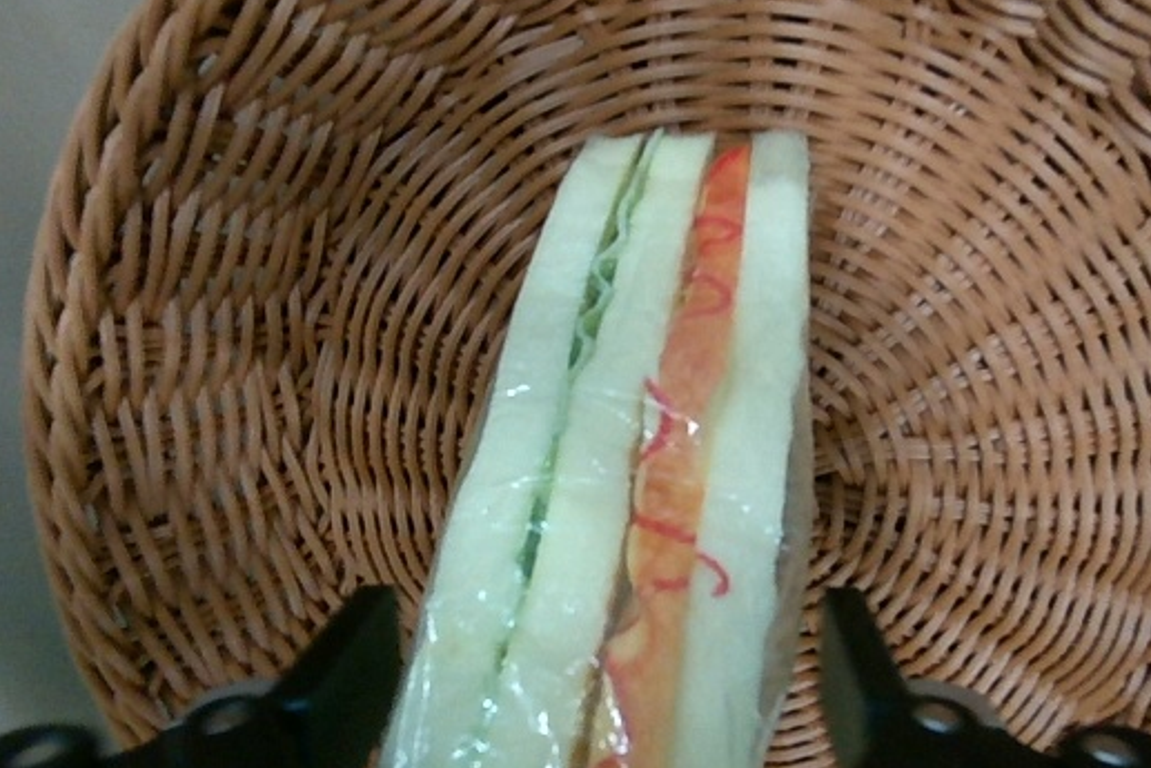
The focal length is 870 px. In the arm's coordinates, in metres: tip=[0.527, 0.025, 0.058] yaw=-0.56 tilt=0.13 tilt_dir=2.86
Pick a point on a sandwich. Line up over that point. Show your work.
Sandwich: at (631, 526)
Where the gripper would land: (616, 613)
Error right in the picture ≈ 0.008 m
Error up in the picture ≈ 0.030 m
Picture right, in the arm's axes = (cos(yaw), sin(yaw)) = (cos(-0.56), sin(-0.56)) = (0.847, -0.531)
Picture up, in the arm's axes = (-sin(yaw), cos(yaw)) = (0.531, 0.847)
Move = error right × picture right + error up × picture up = 0.008 × (0.847, -0.531) + 0.030 × (0.531, 0.847) = (0.023, 0.021) m
Target = tip + move = (0.527, 0.025) + (0.023, 0.021) = (0.550, 0.046) m
Length of the move = √(0.023² + 0.021²) = 0.031 m
Lined up already (within 0.02 m)? 0.031 ≥ 0.02, so no
